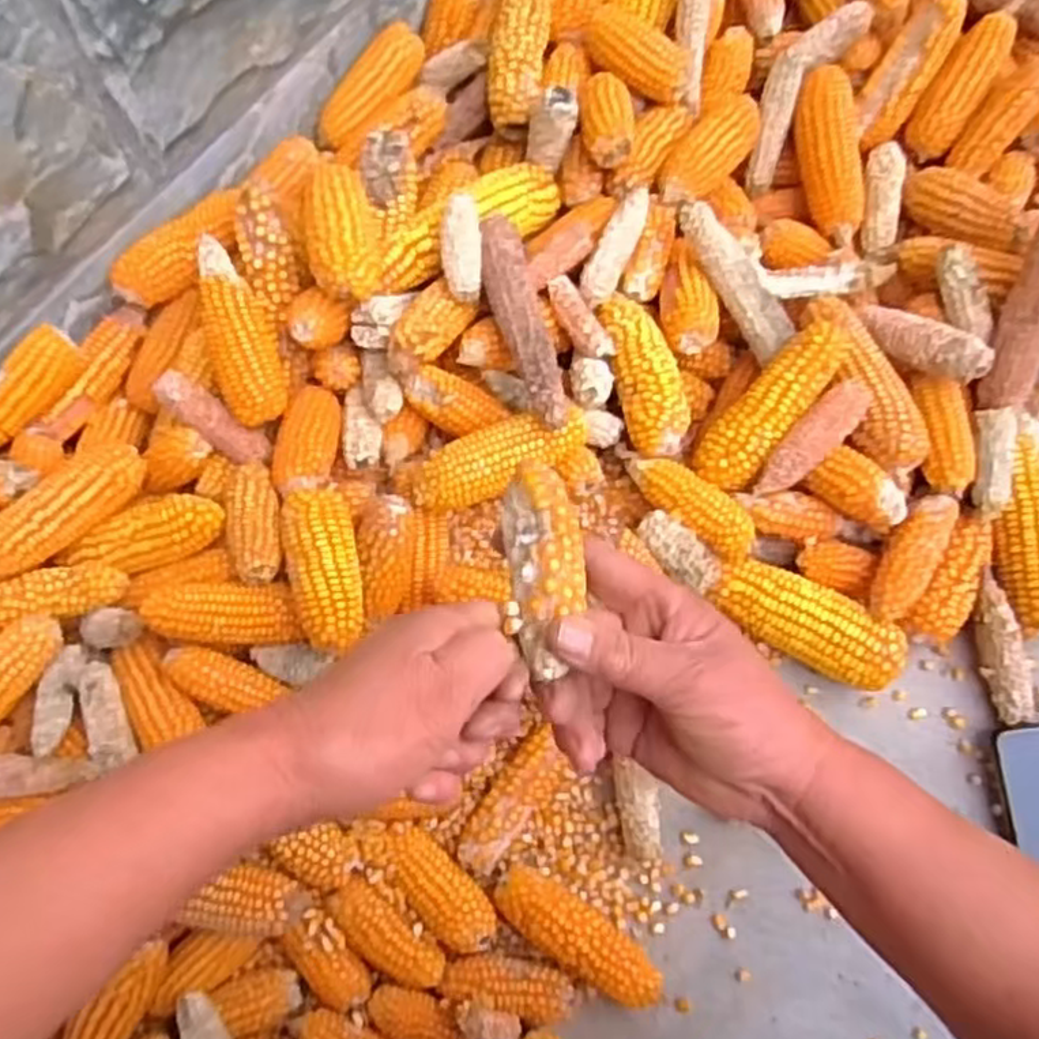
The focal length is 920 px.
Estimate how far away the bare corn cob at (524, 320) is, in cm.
61.0
